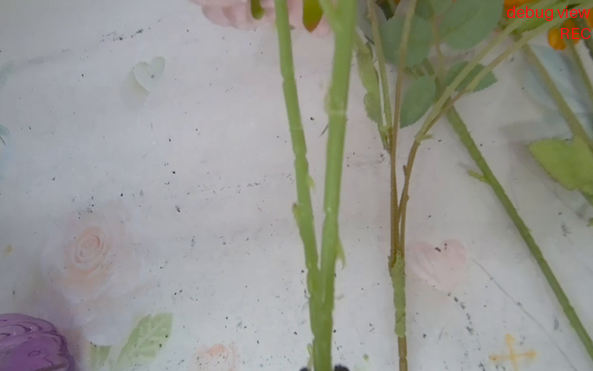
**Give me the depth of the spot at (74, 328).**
270mm

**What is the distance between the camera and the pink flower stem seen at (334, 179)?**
80mm

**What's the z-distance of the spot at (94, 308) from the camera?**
269mm

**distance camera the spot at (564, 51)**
212mm

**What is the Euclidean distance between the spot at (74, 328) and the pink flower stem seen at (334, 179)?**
290mm

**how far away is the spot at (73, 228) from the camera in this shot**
296mm

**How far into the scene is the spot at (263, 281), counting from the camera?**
233mm

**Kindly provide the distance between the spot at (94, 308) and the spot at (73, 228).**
71mm

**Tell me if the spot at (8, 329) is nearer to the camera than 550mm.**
Yes

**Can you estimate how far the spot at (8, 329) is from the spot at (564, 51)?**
436mm

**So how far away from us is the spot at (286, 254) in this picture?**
233mm

